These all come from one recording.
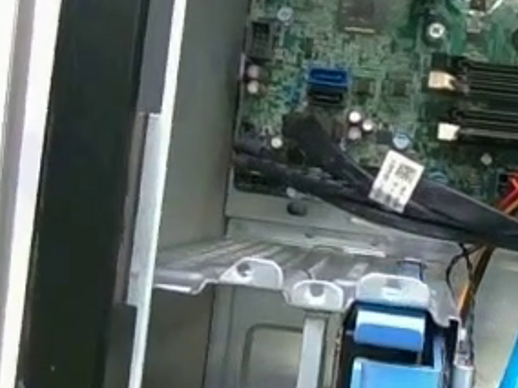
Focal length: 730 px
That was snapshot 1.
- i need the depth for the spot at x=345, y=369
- Around 17.7 cm.
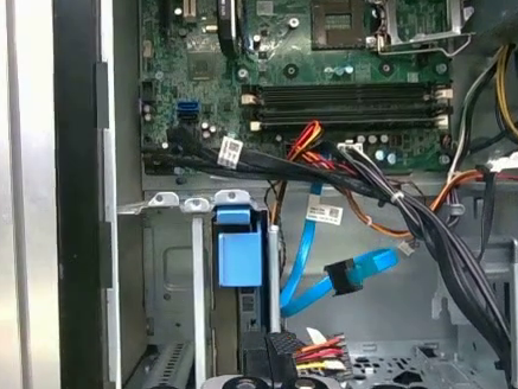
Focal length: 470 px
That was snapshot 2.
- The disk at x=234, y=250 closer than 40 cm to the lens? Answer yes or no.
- Yes.
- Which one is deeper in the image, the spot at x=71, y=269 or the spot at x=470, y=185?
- The spot at x=470, y=185.
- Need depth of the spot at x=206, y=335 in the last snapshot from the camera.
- Around 23.9 cm.
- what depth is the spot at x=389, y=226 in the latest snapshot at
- Around 38.7 cm.
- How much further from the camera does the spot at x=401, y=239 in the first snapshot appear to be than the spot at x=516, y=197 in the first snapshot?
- Around 7.3 cm.
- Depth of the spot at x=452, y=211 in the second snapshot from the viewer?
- Around 34.5 cm.
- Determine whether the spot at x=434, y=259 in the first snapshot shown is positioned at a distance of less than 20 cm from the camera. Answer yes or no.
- No.
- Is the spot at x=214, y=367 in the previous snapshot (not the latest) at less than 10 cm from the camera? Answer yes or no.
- No.
